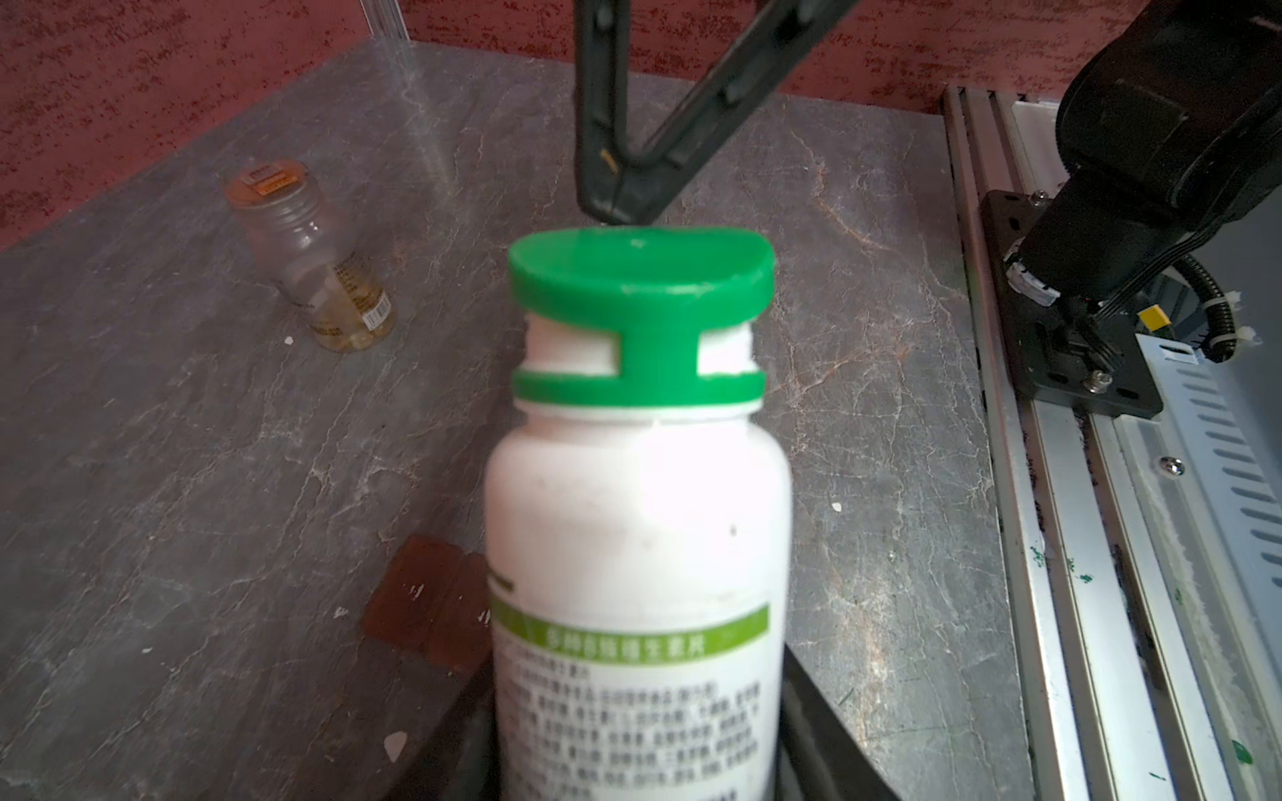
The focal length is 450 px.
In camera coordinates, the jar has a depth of 9.6 in.
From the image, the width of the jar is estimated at 1.8 in.
